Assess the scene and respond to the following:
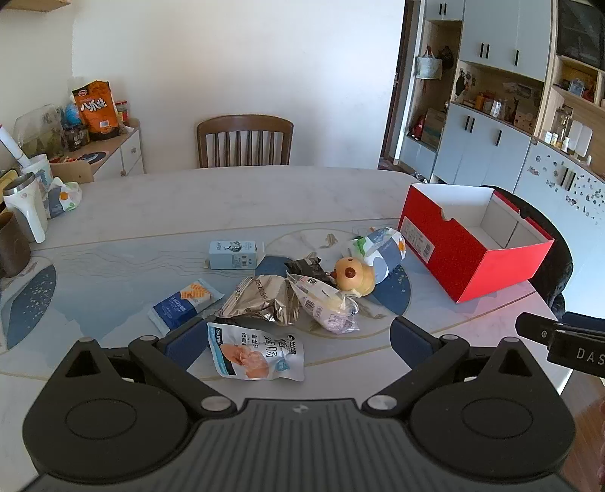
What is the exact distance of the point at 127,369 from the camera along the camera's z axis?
0.08 metres

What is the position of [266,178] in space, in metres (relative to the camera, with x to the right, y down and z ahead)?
(-0.088, -0.190, 0.699)

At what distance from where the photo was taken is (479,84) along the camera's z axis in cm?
207.0

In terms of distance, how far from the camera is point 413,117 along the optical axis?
2850 mm

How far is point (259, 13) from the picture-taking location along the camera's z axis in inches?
36.06

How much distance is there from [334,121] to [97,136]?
3.765 feet

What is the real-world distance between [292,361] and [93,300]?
30.6 centimetres

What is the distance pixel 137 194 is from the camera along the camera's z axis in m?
0.59

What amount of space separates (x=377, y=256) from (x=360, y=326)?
11.4cm

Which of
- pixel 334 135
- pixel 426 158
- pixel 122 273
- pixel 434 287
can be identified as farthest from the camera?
pixel 426 158

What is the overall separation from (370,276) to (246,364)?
0.650 feet

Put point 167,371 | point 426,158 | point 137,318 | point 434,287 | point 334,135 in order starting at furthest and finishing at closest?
point 426,158 > point 334,135 > point 434,287 > point 137,318 > point 167,371

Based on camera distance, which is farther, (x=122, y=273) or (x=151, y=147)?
(x=151, y=147)

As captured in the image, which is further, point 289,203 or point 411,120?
point 411,120

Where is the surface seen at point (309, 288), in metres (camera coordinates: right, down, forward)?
(0.010, 0.039, 0.312)

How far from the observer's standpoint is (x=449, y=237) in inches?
16.02

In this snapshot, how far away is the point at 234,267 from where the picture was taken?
1.387ft

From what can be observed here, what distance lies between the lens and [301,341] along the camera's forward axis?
13.02 inches

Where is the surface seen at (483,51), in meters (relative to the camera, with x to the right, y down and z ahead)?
(1.596, -1.760, 1.601)

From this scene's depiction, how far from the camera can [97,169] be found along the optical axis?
2.218ft

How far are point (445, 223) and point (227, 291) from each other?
0.35 m

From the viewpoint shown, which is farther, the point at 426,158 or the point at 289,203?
the point at 426,158

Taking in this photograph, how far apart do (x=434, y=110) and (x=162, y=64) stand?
2.60 metres
